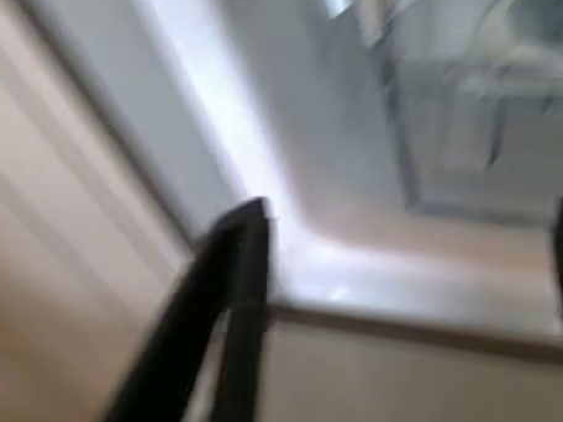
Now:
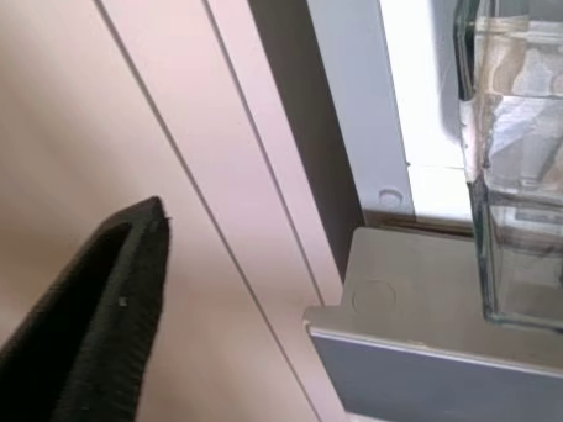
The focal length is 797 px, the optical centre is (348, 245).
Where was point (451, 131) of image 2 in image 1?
[314, 224]
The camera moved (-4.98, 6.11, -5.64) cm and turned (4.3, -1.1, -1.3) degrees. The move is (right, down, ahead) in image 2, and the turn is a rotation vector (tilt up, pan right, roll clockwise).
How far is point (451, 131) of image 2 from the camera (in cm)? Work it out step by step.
Same point in image 1: (314, 224)
Lens distortion: small
Without the rotation = (314, 224) rotated by (-4.3, 1.1, 1.3) degrees = (329, 283)
Shift in y = 283 - 131 = 152 px
Pixels from centre = 283 - 245 = 38 px
Depth = (focal length × move down - pixels from centre × move ahead) / shift = (797 × 6.11 - 38 × (-5.64)) / 152 = (4869.67 - (-214.32)) / 152 = 5083.99 / 152 = 33.4 cm
